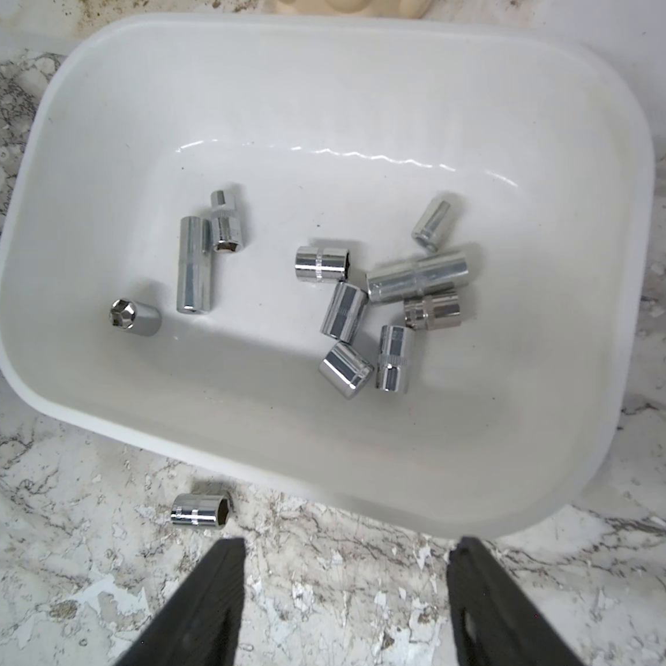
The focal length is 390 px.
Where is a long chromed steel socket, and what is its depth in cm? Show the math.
Position in the image: (439, 272)
Opposite edges: (367, 289), (468, 266)
Size in pixels = √((468 - 367)² + (289 - 266)²) = 104 px
Real size ≈ 4.8 cm
Depth = focal length × real size / size in pixels = 390 × 4.8 / 104 = 18.0 cm
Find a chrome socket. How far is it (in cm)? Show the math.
Position in the image: (351, 299)
Opposite edges: (335, 339), (354, 286)
Size in pixels = √((354 - 335)² + (339 - 286)²) = 56 px
Real size ≈ 2.6 cm
Depth = focal length × real size / size in pixels = 390 × 2.6 / 56 = 18.1 cm
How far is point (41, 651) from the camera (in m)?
0.215
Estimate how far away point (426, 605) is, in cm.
18.2
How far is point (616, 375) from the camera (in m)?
0.118
